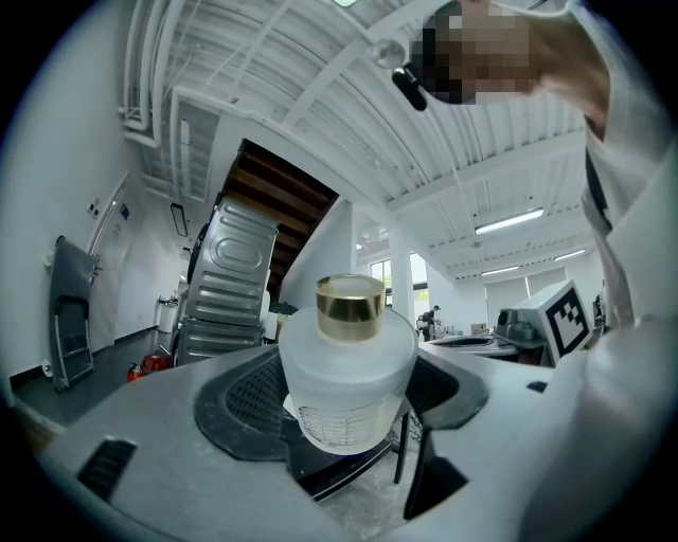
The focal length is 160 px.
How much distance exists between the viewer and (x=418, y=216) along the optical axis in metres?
2.39

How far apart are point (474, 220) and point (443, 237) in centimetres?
75.1

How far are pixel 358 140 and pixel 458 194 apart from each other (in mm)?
1544

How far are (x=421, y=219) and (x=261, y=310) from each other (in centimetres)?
262.5

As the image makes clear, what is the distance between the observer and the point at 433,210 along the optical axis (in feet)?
7.19

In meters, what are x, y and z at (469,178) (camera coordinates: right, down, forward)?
(1.402, -0.998, 1.331)

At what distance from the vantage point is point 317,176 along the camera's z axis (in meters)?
1.51

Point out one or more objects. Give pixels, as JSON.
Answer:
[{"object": "frosted white bottle", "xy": [348, 371]}]

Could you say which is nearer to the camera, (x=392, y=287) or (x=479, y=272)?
(x=392, y=287)

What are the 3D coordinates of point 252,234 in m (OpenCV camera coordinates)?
(-0.633, -0.246, 1.035)

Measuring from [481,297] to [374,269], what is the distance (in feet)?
14.25

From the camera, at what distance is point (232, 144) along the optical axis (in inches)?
42.11

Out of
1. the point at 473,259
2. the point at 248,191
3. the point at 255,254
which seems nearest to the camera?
the point at 255,254

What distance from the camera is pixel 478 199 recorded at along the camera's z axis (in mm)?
1797

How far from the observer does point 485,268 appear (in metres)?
3.86

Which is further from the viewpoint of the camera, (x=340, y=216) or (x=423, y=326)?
(x=423, y=326)

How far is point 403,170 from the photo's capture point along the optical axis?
1620mm

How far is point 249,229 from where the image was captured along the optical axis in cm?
102.2
